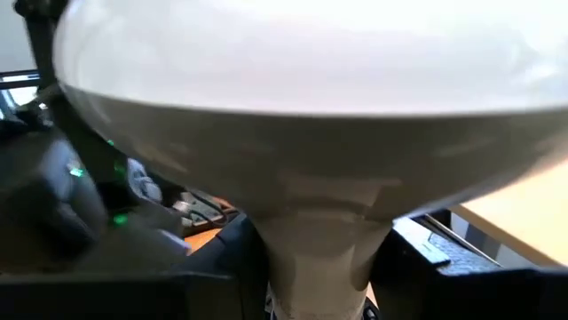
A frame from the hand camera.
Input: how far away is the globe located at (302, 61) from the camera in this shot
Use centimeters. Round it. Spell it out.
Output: Four centimetres.
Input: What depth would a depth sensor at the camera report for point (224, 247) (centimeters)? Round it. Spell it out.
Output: Seven centimetres.
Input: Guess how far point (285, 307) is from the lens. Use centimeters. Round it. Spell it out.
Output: Nine centimetres.
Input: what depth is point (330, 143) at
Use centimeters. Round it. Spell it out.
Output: Four centimetres.
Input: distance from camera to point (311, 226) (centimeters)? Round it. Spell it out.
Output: Six centimetres.
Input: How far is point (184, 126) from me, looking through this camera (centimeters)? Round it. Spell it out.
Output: Five centimetres.
